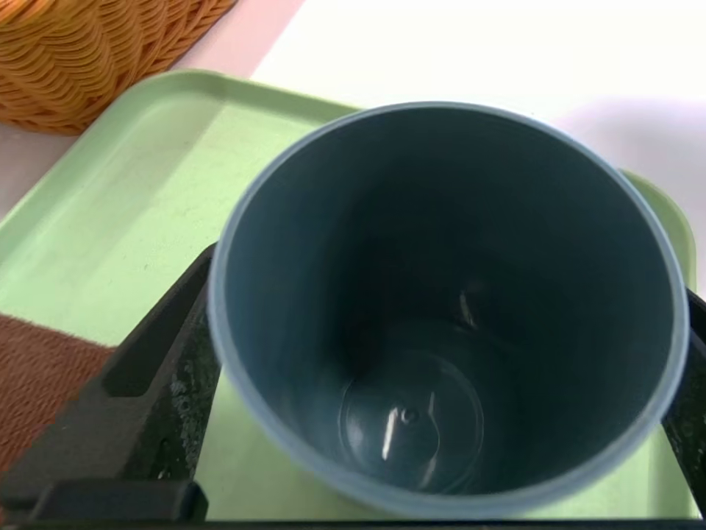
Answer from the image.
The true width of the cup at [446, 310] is 6.8 cm.
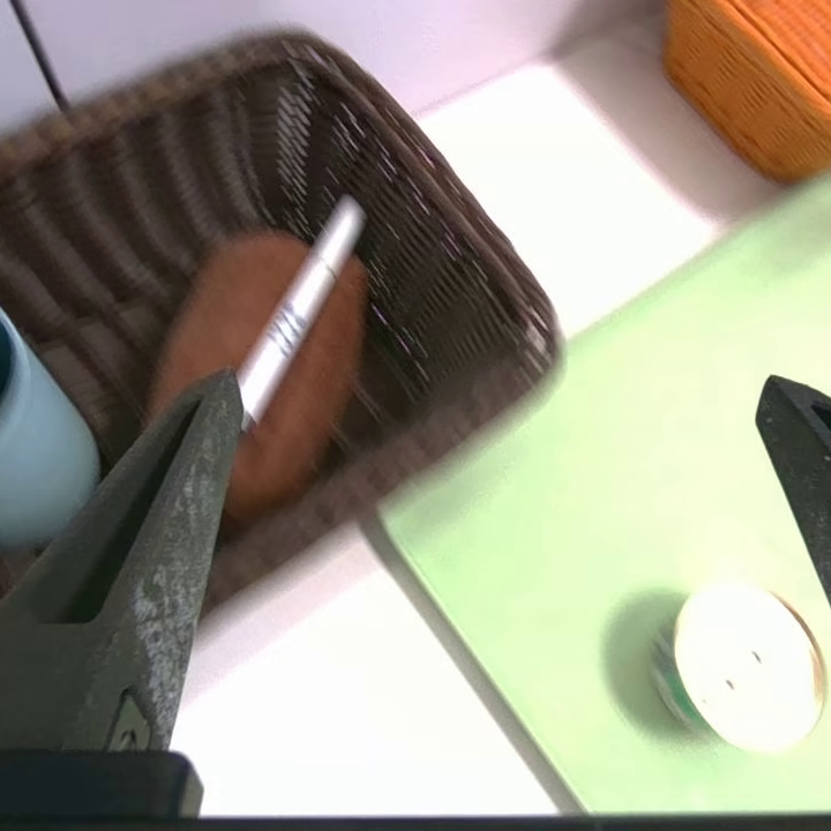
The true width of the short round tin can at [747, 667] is 7.1 cm.
